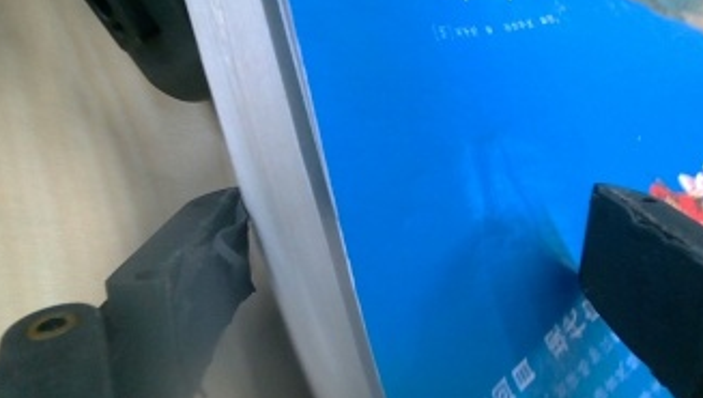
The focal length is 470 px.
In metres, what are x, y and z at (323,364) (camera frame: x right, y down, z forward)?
(-0.004, 0.027, 0.077)

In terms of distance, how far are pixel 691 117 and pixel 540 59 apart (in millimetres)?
62

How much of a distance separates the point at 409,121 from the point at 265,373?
69 millimetres

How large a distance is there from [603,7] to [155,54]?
126 millimetres

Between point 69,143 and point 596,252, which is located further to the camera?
point 69,143

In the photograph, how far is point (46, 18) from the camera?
14.3 cm

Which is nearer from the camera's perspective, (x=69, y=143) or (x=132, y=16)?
(x=132, y=16)

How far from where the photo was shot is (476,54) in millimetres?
96

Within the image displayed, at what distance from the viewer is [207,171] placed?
0.132 m

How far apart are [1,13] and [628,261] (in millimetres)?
176

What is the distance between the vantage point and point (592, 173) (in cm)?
10.3

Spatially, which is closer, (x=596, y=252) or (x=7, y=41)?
(x=596, y=252)

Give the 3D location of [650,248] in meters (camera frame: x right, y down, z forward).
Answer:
(0.047, 0.008, 0.071)

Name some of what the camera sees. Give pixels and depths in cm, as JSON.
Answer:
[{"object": "blue cover", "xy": [478, 145], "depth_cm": 9.1}]

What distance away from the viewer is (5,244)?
0.113 m

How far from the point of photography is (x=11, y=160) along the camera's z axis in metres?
0.122

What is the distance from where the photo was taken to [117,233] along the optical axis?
0.391 ft

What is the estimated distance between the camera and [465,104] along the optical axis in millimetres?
92
